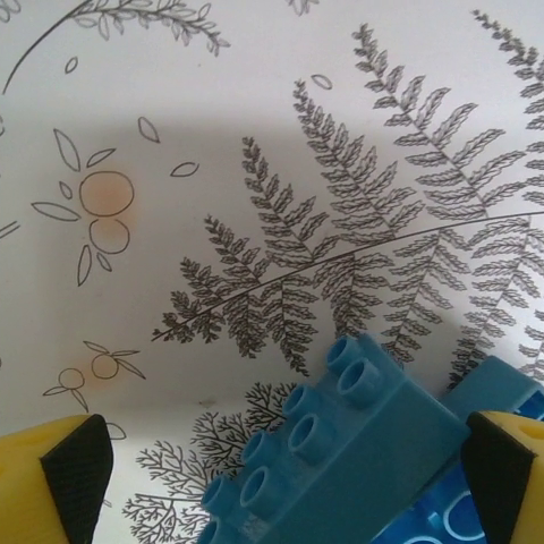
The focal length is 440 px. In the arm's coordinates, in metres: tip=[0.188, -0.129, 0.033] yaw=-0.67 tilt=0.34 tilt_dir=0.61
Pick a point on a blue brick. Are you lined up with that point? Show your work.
Blue brick: at (364, 453)
Where the gripper would land: (280, 413)
Gap right in the picture: about 0.015 m
Gap up in the picture: about -0.002 m
Picture right, in the arm's axes = (cos(yaw), sin(yaw)) = (cos(-0.67), sin(-0.67)) = (0.784, -0.621)
Picture up, in the arm's axes = (-sin(yaw), cos(yaw)) = (0.621, 0.784)
Move = gap right * picture right + gap up * picture up = 0.015 * (0.784, -0.621) + (-0.002) * (0.621, 0.784) = (0.011, -0.011) m
New position = tip + move = (0.188, -0.129) + (0.011, -0.011) = (0.199, -0.140) m
Length of the move = sqrt(0.011^2 + (-0.011)^2) = 0.016 m
Lined up (within 0.02 m)? 0.016 < 0.02, so yes
